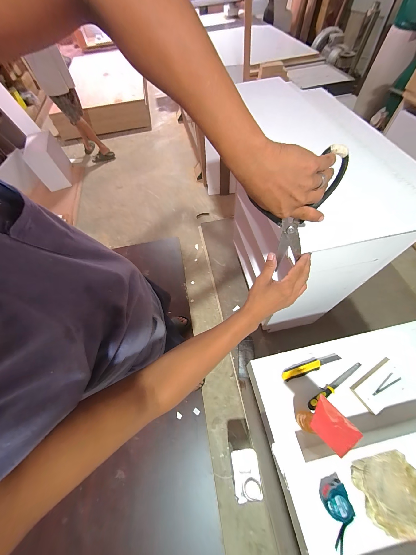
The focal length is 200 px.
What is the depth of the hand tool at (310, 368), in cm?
73.0
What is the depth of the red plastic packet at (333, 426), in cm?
49.4
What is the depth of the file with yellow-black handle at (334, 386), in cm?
69.8
